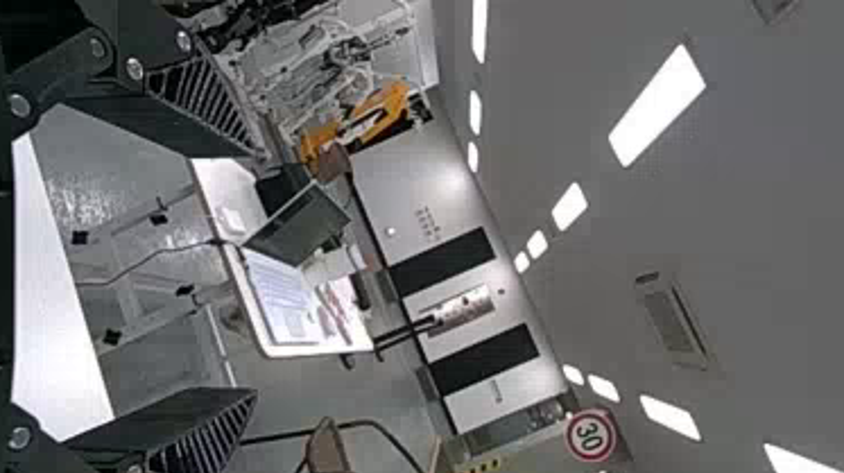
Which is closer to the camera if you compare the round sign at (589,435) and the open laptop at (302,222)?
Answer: the open laptop
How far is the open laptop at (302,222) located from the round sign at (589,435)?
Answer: roughly 4085 millimetres
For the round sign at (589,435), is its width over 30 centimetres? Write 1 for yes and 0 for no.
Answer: 1
